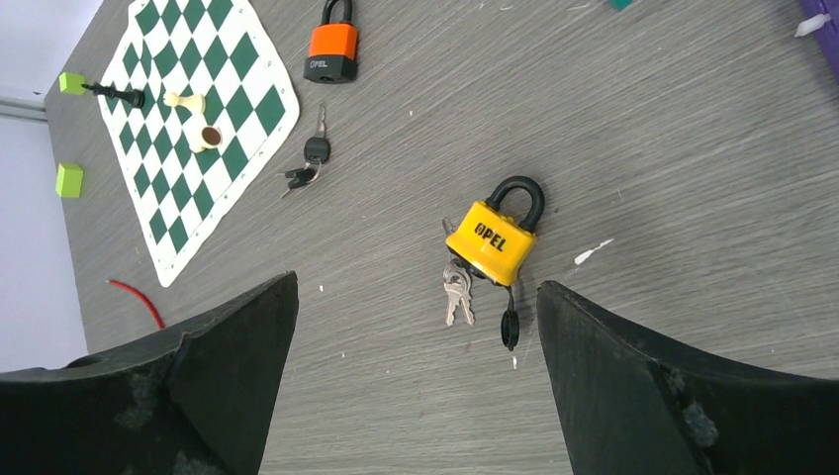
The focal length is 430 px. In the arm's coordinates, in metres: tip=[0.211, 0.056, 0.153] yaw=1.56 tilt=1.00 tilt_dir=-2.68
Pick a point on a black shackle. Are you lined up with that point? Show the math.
Black shackle: pixel (525, 183)
Where the gripper would land if it went straight down: (551, 260)
Error right in the picture ≈ -0.012 m
Error up in the picture ≈ 0.048 m
Picture right, in the arm's axes = (cos(yaw), sin(yaw)) = (cos(1.56), sin(1.56)) = (0.011, 1.000)
Picture up, in the arm's axes = (-sin(yaw), cos(yaw)) = (-1.000, 0.011)
Move = error right × picture right + error up × picture up = -0.012 × (0.011, 1.000) + 0.048 × (-1.000, 0.011) = (-0.048, -0.011) m
New position = tip + move = (0.211, 0.056) + (-0.048, -0.011) = (0.163, 0.045) m
Distance to move = √((-0.048)² + (-0.011)²) = 0.049 m
Lined up (within 0.02 m)? 0.049 ≥ 0.02, so no
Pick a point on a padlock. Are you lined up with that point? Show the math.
Padlock: pixel (330, 61)
Where the gripper would land if it went straight down: (551, 260)
Error right in the picture ≈ -0.169 m
Error up in the picture ≈ 0.150 m
Picture right, in the arm's axes = (cos(yaw), sin(yaw)) = (cos(1.56), sin(1.56)) = (0.011, 1.000)
Picture up, in the arm's axes = (-sin(yaw), cos(yaw)) = (-1.000, 0.011)
Move = error right × picture right + error up × picture up = -0.169 × (0.011, 1.000) + 0.150 × (-1.000, 0.011) = (-0.152, -0.167) m
New position = tip + move = (0.211, 0.056) + (-0.152, -0.167) = (0.059, -0.111) m
Distance to move = √((-0.152)² + (-0.167)²) = 0.226 m
Lined up (within 0.02 m)? 0.226 ≥ 0.02, so no
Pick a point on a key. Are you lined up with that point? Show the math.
Key: pixel (316, 148)
Where the gripper would land if it went straight down: (551, 260)
Error right in the picture ≈ -0.201 m
Error up in the picture ≈ 0.086 m
Picture right, in the arm's axes = (cos(yaw), sin(yaw)) = (cos(1.56), sin(1.56)) = (0.011, 1.000)
Picture up, in the arm's axes = (-sin(yaw), cos(yaw)) = (-1.000, 0.011)
Move = error right × picture right + error up × picture up = -0.201 × (0.011, 1.000) + 0.086 × (-1.000, 0.011) = (-0.088, -0.200) m
New position = tip + move = (0.211, 0.056) + (-0.088, -0.200) = (0.123, -0.144) m
Distance to move = √((-0.088)² + (-0.200)²) = 0.219 m
Lined up (within 0.02 m)? 0.219 ≥ 0.02, so no
